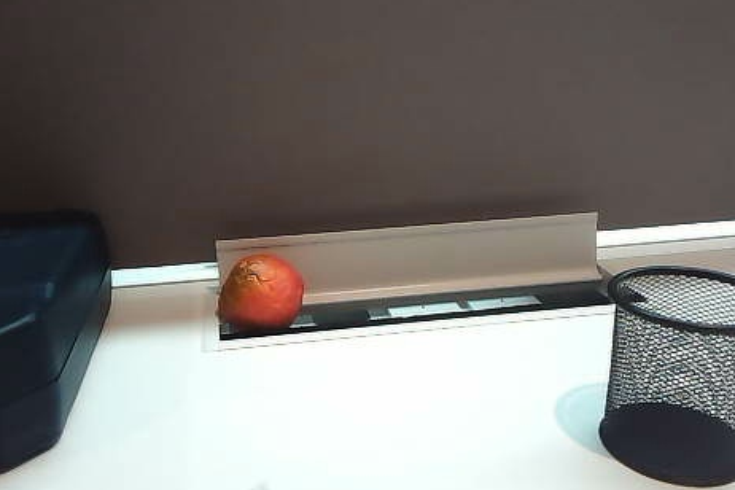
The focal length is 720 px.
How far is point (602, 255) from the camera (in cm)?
75.5
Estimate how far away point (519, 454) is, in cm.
43.5
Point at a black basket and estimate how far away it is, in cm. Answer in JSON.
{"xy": [694, 326], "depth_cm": 37.3}
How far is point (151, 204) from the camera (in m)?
0.668
